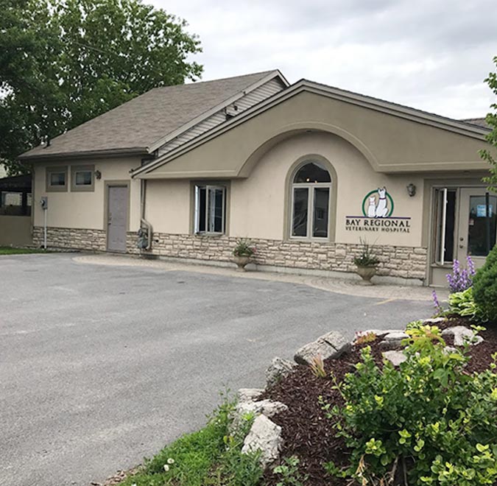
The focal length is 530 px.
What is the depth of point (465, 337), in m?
4.789
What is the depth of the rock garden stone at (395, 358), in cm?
414.5
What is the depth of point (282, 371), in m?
4.082
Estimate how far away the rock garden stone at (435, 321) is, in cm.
564.8
